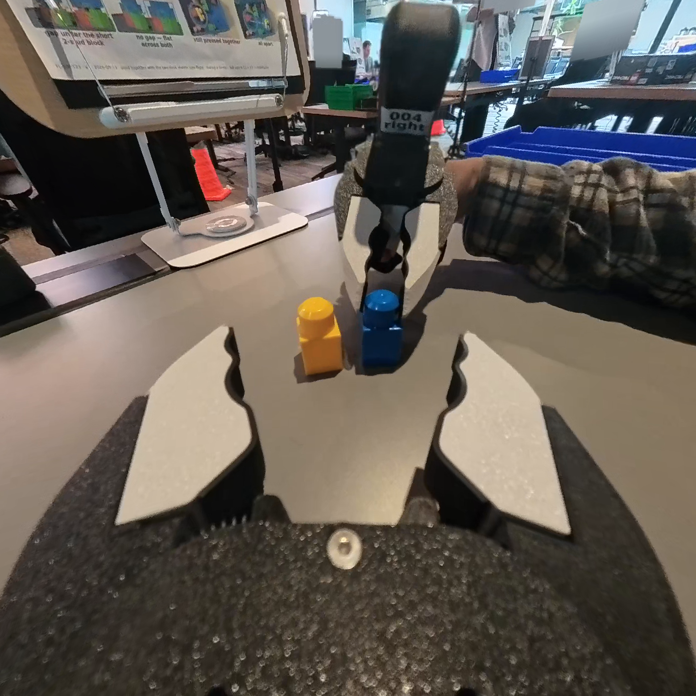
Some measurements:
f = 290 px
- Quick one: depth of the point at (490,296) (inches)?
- 12.6 inches
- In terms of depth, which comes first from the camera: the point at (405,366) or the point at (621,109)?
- the point at (405,366)
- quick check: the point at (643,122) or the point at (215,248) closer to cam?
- the point at (215,248)
